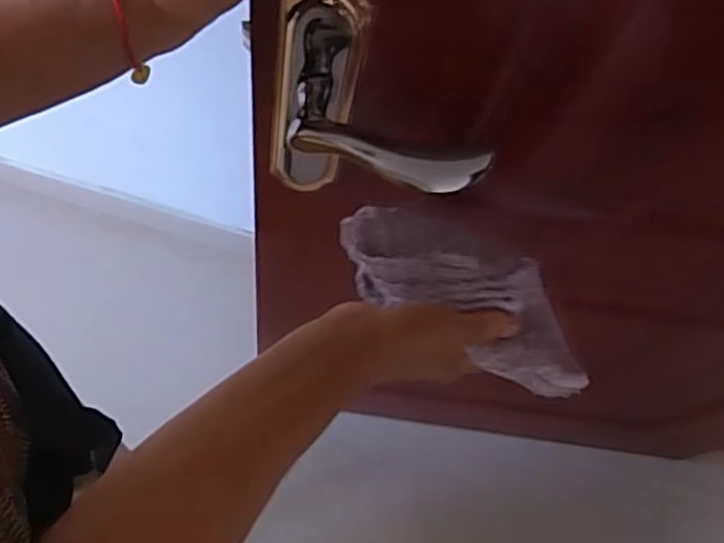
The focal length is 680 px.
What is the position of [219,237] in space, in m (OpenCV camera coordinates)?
(-0.313, -0.074, 1.451)

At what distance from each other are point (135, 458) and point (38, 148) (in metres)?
1.120

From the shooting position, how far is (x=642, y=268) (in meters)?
0.649

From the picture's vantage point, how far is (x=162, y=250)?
1.470 meters

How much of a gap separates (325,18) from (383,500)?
1025 millimetres

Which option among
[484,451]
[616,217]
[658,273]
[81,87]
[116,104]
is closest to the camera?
[81,87]

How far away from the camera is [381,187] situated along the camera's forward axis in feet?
1.825

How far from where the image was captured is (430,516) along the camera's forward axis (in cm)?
127.8

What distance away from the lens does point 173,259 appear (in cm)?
146.3

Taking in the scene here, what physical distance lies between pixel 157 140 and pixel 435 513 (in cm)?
87.4

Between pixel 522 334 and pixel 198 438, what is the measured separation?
0.222 metres

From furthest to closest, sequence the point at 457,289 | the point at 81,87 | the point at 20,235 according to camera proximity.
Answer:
the point at 20,235 > the point at 457,289 > the point at 81,87

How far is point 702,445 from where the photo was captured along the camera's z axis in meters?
1.350

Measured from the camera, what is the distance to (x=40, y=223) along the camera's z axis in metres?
1.495

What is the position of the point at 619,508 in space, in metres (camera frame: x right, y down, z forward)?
(0.465, 0.437, 1.299)

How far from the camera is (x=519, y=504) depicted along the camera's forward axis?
4.245 feet

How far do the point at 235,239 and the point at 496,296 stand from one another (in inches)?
41.43

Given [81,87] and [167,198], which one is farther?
[167,198]

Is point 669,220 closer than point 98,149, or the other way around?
point 669,220

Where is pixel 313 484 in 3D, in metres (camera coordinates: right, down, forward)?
(-0.095, 0.406, 1.270)

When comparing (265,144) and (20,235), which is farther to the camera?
(20,235)

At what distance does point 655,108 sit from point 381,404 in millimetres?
982

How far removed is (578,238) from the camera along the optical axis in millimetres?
606
